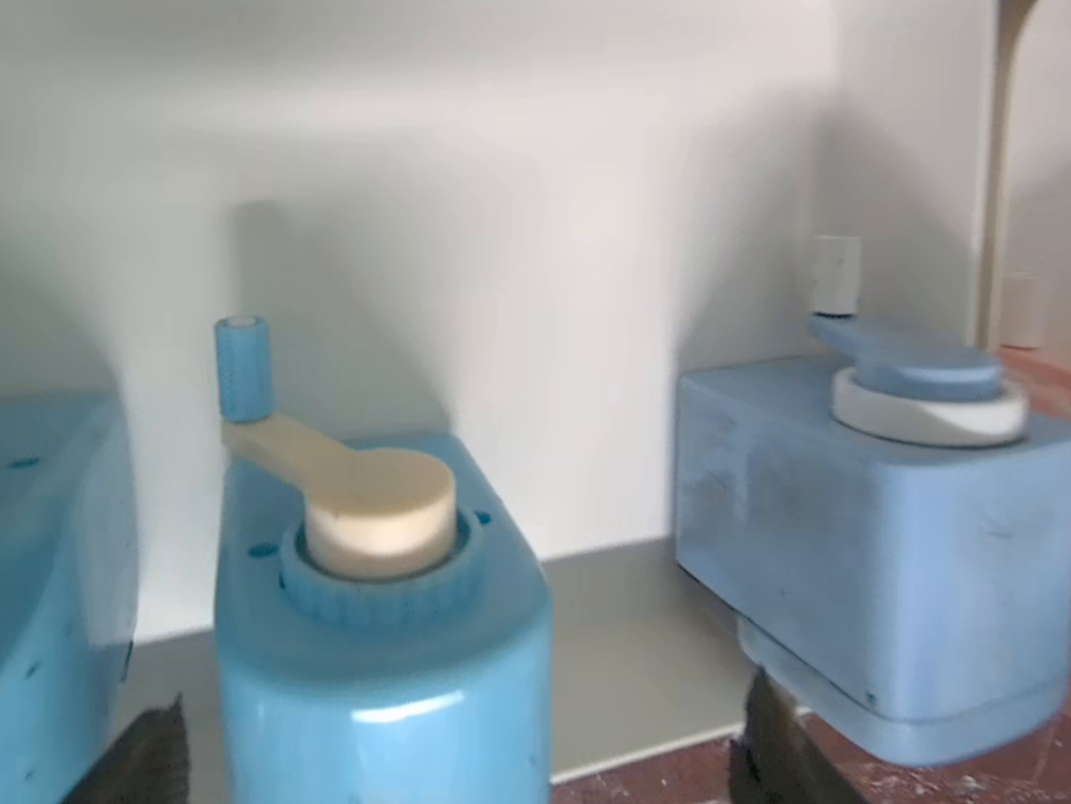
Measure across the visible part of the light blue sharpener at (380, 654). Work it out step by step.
Real size ≈ 5.2 cm
Opposite edges: (217, 654), (549, 655)
Size in pixels = √((549 - 217)² + (655 - 654)²) = 332 px
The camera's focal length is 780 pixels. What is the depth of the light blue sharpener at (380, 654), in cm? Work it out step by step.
Distance from the camera = focal length · real size / size in pixels = 780 · 5.2 / 332 = 12.2 cm
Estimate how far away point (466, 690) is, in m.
0.12
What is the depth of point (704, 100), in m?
0.21
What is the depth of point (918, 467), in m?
0.15
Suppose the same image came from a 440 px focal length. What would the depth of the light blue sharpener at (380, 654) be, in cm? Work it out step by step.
Distance from the camera = focal length · real size / size in pixels = 440 · 5.2 / 332 = 6.9 cm
